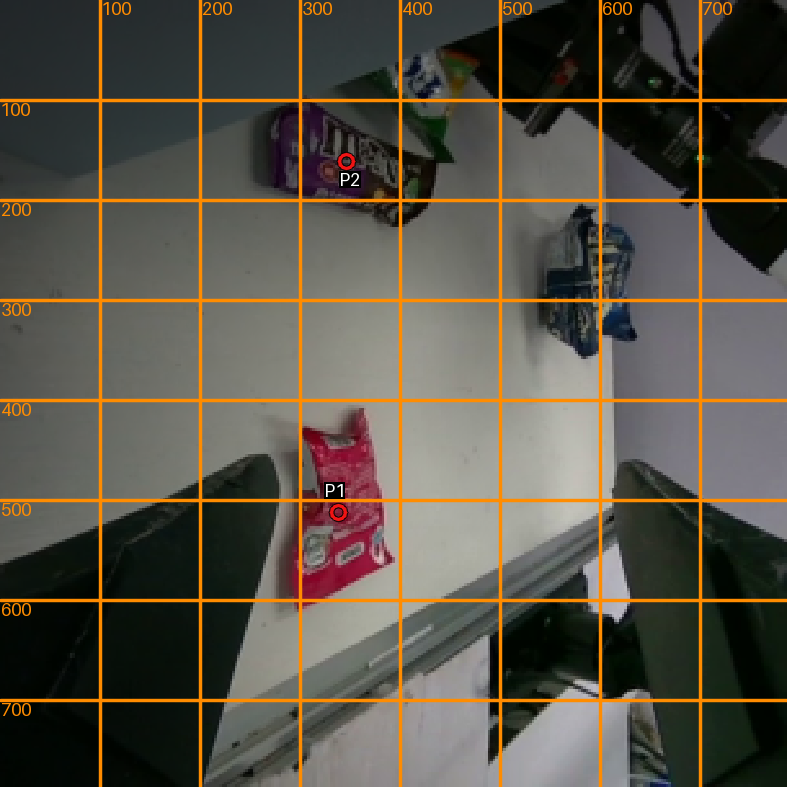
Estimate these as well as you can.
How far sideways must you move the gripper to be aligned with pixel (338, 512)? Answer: 6.7 cm left
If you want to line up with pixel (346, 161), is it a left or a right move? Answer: left
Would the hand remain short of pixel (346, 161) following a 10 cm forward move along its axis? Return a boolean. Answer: true
